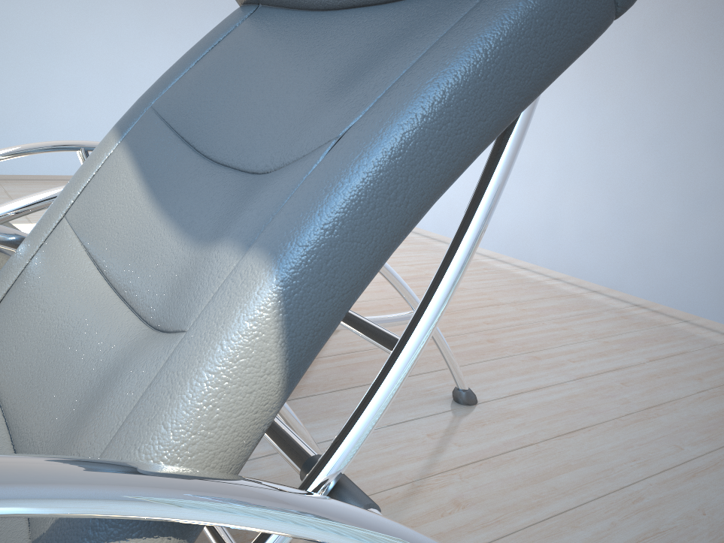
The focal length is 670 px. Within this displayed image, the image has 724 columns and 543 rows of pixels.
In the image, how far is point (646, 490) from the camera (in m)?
1.59

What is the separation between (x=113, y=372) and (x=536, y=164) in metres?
3.36

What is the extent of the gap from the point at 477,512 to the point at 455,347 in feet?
3.39

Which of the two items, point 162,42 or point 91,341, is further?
point 162,42

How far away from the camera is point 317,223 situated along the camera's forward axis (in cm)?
49

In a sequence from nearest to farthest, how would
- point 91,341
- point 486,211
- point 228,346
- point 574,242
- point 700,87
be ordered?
point 228,346 < point 486,211 < point 91,341 < point 700,87 < point 574,242

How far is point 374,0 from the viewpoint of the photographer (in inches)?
31.3

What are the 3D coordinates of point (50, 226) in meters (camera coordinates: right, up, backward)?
(-0.44, 0.06, -0.94)

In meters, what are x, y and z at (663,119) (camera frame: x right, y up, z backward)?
(1.38, 0.70, -3.04)

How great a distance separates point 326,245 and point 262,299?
0.06 meters

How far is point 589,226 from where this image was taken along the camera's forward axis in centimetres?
342

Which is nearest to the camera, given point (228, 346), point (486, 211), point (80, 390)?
point (228, 346)

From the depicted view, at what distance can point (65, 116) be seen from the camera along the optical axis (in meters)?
5.63

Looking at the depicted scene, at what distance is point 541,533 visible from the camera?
1.39 m

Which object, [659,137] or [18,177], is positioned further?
[18,177]

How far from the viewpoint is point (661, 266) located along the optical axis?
3.10 meters

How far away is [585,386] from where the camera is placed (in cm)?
219

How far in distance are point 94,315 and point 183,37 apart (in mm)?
5783

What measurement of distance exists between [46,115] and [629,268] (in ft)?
15.5

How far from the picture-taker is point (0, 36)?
17.2ft

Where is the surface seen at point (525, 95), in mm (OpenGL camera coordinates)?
(133, 142, -537)

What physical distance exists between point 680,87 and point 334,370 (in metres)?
2.06

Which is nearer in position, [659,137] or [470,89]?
[470,89]
